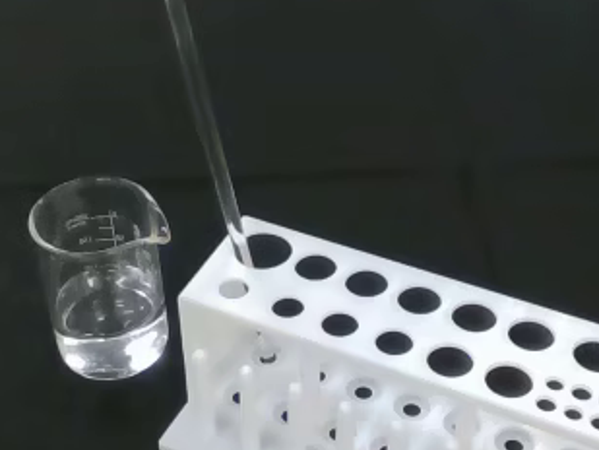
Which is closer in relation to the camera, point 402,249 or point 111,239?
point 111,239

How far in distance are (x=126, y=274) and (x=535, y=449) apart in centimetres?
23.5

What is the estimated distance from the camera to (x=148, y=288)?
66.2 centimetres

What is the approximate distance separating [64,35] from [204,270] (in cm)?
41.4

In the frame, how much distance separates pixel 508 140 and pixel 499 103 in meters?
0.05

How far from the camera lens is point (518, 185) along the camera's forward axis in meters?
0.80

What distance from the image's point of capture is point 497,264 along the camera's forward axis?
0.74 m

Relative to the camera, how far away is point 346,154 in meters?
0.83

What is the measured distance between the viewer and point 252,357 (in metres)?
0.61

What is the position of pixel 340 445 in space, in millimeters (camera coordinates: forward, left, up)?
(593, -20, -110)

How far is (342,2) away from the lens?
99.2 cm

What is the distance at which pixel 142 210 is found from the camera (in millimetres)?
646

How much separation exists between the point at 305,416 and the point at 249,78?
371mm

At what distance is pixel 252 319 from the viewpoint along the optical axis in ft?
1.91

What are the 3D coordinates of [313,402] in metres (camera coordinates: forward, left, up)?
(0.596, -0.007, -0.090)

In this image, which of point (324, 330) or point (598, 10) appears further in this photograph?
point (598, 10)

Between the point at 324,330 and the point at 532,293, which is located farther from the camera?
the point at 532,293
